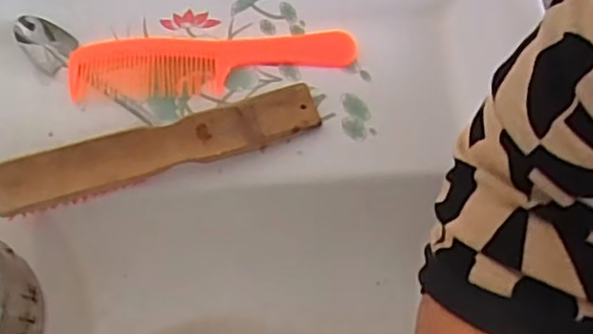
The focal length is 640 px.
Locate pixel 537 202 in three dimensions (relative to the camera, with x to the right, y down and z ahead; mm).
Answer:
(92, 13, 264)

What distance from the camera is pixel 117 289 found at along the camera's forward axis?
0.466 metres

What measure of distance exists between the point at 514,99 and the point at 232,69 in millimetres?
218

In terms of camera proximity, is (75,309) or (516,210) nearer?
(516,210)

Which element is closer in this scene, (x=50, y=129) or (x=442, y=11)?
(x=50, y=129)

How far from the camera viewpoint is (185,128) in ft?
1.335

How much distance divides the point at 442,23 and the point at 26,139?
0.993ft

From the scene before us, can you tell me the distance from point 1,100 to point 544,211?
346mm

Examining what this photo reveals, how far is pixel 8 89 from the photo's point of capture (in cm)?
42.7

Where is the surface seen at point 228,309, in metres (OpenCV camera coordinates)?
(-0.053, 0.107, 0.485)

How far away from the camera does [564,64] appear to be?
0.248 m

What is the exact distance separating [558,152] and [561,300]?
0.059 meters

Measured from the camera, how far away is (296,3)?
452mm

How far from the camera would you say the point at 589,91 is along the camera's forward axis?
237 mm

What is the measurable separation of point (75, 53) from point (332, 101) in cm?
18.2

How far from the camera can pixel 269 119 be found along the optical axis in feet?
1.377

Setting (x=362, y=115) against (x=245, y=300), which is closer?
(x=362, y=115)

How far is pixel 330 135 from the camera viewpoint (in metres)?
0.430

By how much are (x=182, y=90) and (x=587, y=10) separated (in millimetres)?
271

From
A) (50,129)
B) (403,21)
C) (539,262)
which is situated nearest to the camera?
(539,262)

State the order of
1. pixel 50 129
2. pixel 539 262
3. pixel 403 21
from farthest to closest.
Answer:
pixel 403 21, pixel 50 129, pixel 539 262

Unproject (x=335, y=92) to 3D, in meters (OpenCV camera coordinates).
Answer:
(0.025, -0.051, 0.441)

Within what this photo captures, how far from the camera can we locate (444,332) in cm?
29.8
